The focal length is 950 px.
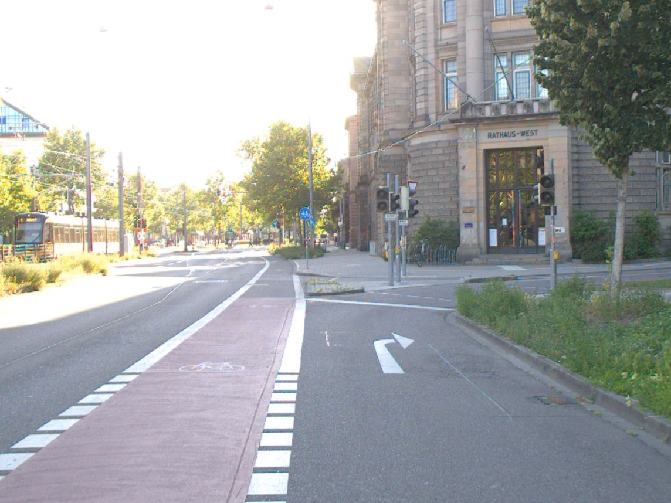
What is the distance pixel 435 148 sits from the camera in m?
49.7

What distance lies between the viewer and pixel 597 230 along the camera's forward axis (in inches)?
1750

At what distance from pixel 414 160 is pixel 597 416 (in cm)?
4329

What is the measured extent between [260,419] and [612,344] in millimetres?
5428

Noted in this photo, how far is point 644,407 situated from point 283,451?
3.24 meters

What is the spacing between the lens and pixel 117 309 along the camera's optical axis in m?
22.6

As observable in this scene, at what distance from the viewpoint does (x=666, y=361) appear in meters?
9.34

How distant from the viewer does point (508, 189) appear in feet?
154

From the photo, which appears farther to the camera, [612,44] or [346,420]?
[612,44]

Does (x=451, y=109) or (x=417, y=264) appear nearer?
(x=417, y=264)

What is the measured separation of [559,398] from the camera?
9659mm

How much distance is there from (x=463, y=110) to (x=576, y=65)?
105ft

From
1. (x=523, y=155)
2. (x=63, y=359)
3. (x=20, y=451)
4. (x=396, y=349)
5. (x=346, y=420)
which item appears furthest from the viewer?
(x=523, y=155)

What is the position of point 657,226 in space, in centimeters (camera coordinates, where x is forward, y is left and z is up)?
(4458, -1545, 114)

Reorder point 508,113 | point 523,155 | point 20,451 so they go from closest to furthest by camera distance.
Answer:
point 20,451
point 508,113
point 523,155

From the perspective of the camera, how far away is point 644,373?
31.1 feet

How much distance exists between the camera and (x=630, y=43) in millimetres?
15123

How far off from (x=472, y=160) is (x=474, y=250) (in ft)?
14.1

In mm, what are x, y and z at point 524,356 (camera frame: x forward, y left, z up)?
(12580, -2542, -1343)

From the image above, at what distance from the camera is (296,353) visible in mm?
13460

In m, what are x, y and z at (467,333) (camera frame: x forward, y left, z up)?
(16.23, -2.28, -1.34)

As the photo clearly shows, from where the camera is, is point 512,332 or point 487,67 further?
point 487,67

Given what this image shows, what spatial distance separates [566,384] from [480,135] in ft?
123
